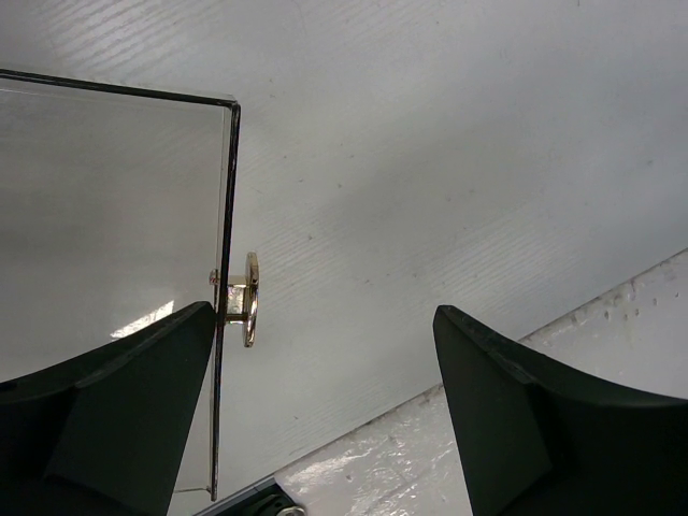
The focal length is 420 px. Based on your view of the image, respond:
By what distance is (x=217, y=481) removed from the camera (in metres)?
0.352

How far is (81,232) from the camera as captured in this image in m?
0.252

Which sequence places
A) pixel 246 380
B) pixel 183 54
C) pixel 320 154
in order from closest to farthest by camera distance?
pixel 183 54 < pixel 320 154 < pixel 246 380

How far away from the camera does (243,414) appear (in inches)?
12.95

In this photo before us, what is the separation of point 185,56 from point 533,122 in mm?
219

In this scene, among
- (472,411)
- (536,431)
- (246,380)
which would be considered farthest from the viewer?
(246,380)

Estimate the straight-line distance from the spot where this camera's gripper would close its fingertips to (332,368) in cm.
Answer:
18.8

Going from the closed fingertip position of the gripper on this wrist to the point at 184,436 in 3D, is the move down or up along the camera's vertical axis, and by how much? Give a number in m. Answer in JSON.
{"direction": "down", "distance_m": 0.034}

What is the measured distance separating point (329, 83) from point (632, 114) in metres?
0.214

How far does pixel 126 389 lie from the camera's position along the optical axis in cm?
8.9

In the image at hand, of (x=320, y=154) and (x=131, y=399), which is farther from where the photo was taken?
(x=320, y=154)

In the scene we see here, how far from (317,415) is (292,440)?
31 millimetres

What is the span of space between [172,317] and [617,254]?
344 millimetres

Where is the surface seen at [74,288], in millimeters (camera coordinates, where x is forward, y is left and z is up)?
(265, 169, -15)

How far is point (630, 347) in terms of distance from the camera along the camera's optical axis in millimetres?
377

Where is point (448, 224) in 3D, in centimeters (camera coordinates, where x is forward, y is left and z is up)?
(29.5, -7.7, 2.8)

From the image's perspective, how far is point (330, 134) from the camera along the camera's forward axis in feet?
0.840

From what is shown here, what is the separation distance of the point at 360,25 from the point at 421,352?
0.235 m

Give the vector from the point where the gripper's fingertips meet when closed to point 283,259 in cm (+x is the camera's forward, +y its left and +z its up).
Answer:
(13.4, 3.3, 2.0)

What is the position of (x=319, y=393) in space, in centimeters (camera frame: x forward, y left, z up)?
(33.4, 1.6, -10.3)

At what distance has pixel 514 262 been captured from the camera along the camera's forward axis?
12.55 inches

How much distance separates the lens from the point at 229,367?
309 millimetres

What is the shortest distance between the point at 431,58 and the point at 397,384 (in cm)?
24.1

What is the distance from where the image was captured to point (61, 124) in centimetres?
22.7

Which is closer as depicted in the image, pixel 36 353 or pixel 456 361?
pixel 456 361

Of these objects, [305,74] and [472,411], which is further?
[305,74]

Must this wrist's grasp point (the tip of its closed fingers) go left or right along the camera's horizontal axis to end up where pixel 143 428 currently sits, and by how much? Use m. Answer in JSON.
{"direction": "left", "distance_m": 0.040}
